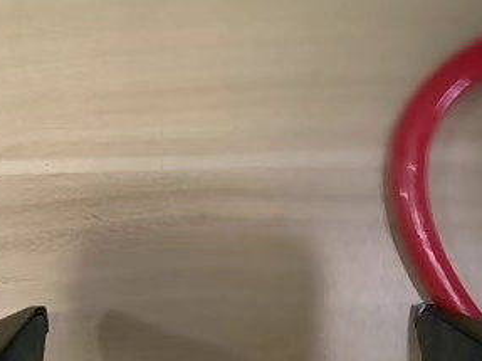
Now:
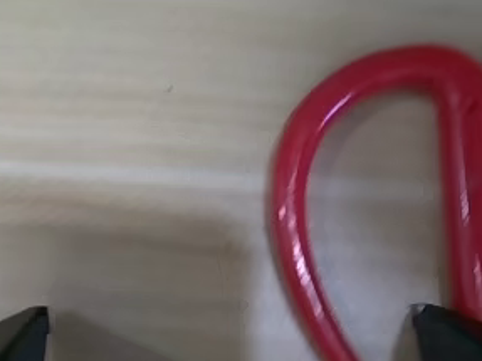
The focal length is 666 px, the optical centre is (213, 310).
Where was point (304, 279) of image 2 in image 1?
[430, 245]
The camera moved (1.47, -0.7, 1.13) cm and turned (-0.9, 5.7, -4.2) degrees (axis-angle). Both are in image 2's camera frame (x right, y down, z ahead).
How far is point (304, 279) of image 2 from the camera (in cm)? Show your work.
Match in image 1: (430, 245)
Lens distortion: small
Corrected for the turn = (430, 245) rotated by (0.9, -5.7, 4.2) degrees = (363, 250)
Shift in x = 363 - 304 = 59 px
Pixels from centre = 363 - 213 = 150 px
Depth = (focal length * move right - pixels from centre * move ahead) / shift = (666 * 1.47 - 150 * 1.13) / 59 = (979.02 - 169.5) / 59 = 809.52 / 59 = 13.7 cm
